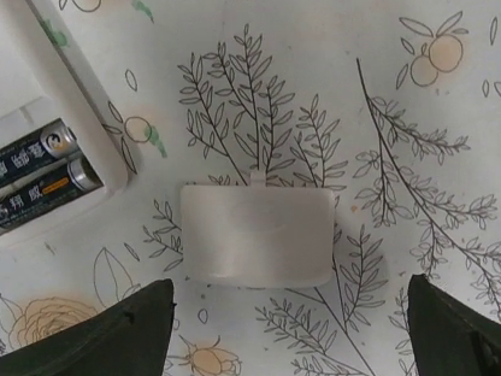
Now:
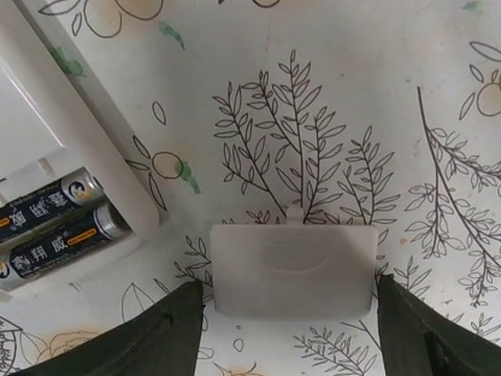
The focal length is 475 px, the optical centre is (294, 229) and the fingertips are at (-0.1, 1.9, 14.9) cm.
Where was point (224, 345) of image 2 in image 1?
[189, 316]
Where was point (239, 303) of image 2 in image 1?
[206, 265]
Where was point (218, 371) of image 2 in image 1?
[184, 345]
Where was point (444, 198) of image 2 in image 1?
[389, 165]
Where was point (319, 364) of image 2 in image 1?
[281, 340]
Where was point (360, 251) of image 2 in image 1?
[319, 215]
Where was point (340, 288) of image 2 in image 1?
[301, 254]
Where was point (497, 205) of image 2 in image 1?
[439, 173]
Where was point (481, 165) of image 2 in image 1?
[420, 133]
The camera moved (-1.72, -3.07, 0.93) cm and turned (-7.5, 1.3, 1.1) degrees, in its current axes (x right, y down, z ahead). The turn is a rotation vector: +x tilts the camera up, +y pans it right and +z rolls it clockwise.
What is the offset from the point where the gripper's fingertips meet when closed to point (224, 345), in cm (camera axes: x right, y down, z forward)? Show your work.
In image 1: (189, 316)
Lens distortion: small
Corrected for the turn = (189, 316) rotated by (7.5, -1.3, -1.1) degrees = (180, 255)
Parallax in y = 255 - 345 = -90 px
Pixels from centre = 255 - 229 = 26 px
Depth = (focal length * move down - pixels from centre * move ahead) / parallax = (475 * (-3.07) - 26 * 0.93) / (-90) = (-1458.25 - 24.18) / (-90) = -1482.43 / (-90) = 16.5 cm
Right of the camera = (x - centre x) * depth / focal length = (224 - 294) * 16.5 / 475 = -2.4 cm
Down from the camera = (y - centre y) * depth / focal length = (345 - 229) * 16.5 / 475 = 4.0 cm
From the fingertips = (right, down, depth) - fingertips = (-2.4, 4.0, 16.5) - (-0.1, 1.9, 14.9) = (-2.3, 2.1, 1.6) cm
Between the fingers? no
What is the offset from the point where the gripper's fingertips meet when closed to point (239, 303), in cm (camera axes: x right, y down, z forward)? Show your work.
In image 1: (206, 265)
Lens distortion: small
Corrected for the turn = (206, 265) rotated by (7.5, -1.3, -1.1) degrees = (195, 205)
Parallax in y = 205 - 303 = -98 px
Pixels from centre = 205 - 229 = -24 px
Depth = (focal length * move down - pixels from centre * move ahead) / parallax = (475 * (-3.07) - (-24) * 0.93) / (-98) = (-1458.25 - (-22.32)) / (-98) = -1435.93 / (-98) = 14.7 cm
Right of the camera = (x - centre x) * depth / focal length = (239 - 294) * 14.7 / 475 = -1.7 cm
Down from the camera = (y - centre y) * depth / focal length = (303 - 229) * 14.7 / 475 = 2.3 cm
From the fingertips = (right, down, depth) - fingertips = (-1.7, 2.3, 14.7) - (-0.1, 1.9, 14.9) = (-1.6, 0.4, -0.2) cm
Between the fingers? yes
